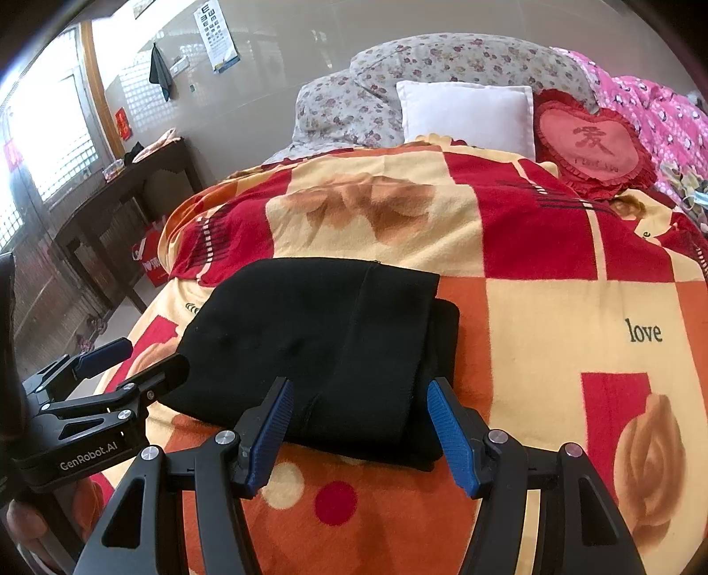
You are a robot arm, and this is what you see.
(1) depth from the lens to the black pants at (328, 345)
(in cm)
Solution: ~17.8 cm
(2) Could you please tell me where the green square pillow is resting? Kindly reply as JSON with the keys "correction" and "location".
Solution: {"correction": "The square pillow is white, not green.", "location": "at the back of the bed, against the floral bedding"}
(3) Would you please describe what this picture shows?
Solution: A gripper with blue-padded fingers is held over a bed with a colorful patterned blanket, on which a folded black garment lies, with cushions and floral bedding behind it and a dark table by the window.
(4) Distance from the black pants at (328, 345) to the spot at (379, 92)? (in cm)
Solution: ~88.0 cm
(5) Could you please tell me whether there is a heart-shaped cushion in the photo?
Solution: Yes, there is.
